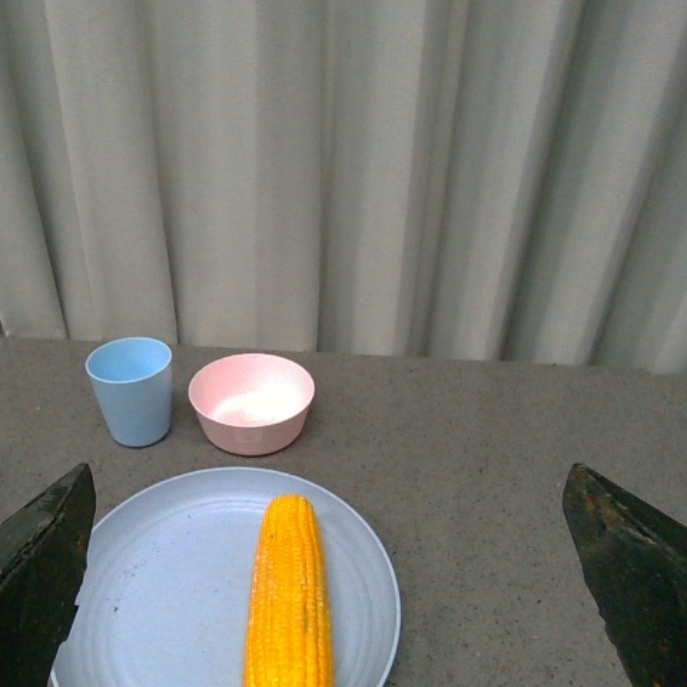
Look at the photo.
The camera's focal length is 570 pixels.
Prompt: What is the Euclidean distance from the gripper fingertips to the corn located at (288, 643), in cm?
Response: 25.8

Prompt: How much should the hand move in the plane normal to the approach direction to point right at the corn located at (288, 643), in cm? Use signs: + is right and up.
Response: [0.1, -23.1]

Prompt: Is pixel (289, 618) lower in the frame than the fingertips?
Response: yes

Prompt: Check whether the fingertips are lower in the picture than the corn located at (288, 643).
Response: no

